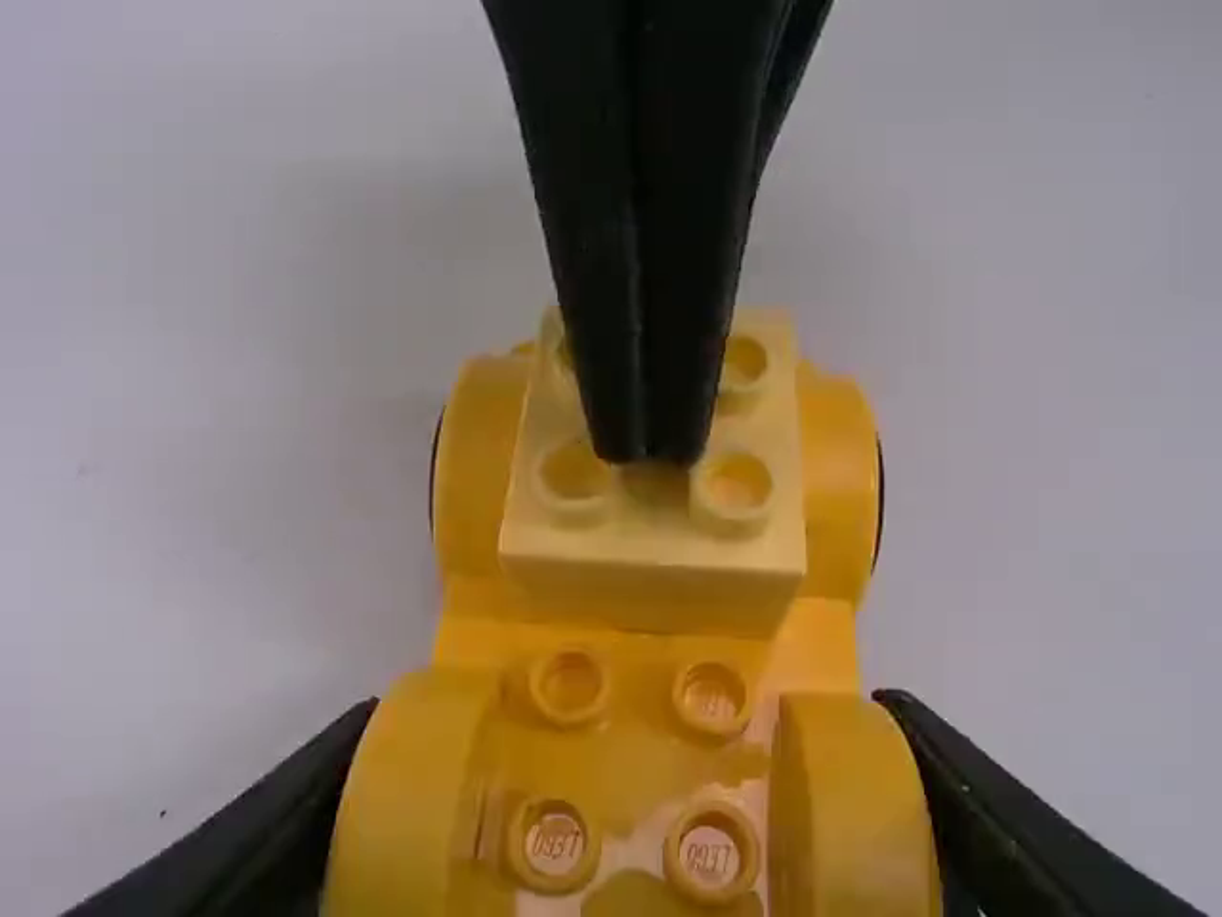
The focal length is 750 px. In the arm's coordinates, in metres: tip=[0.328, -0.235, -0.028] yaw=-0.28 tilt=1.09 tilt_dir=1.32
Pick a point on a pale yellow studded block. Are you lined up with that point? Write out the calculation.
Pale yellow studded block: pixel (653, 577)
Going straight down, the gripper lands at: (631, 736)
Offset right in the picture ≈ 0.004 m
Offset up in the picture ≈ 0.008 m
Picture right, in the arm's axes = (cos(yaw), sin(yaw)) = (cos(-0.28), sin(-0.28)) = (0.961, -0.276)
Picture up, in the arm's axes = (-sin(yaw), cos(yaw)) = (0.276, 0.961)
Move = offset right * picture right + offset up * picture up = 0.004 * (0.961, -0.276) + 0.008 * (0.276, 0.961) = (0.006, 0.007) m
Target = tip + move = (0.328, -0.235) + (0.006, 0.007) = (0.334, -0.228) m
Distance to move = sqrt(0.006^2 + 0.007^2) = 0.009 m
Lined up (within 0.02 m)? 0.009 < 0.02, so yes
